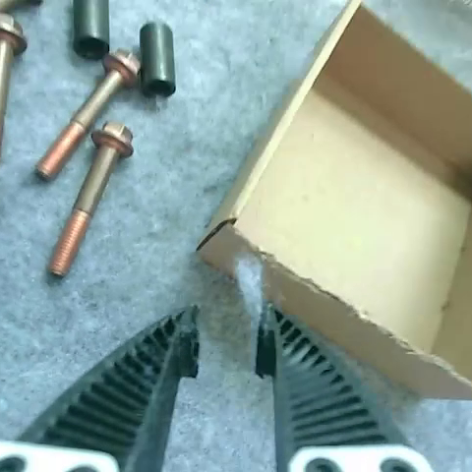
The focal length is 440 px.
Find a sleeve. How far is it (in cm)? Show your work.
Location: (157, 58)
Edge pixels: (157, 22), (157, 95)
Span in pixels = 95 - 22 = 73 px
True span ≈ 3.7 cm
Distance from the camera = focal length · true span / span in pixels = 440 · 3.7 / 73 = 22.3 cm
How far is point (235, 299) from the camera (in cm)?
22.0
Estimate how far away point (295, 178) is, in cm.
25.1
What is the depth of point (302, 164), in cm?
25.6
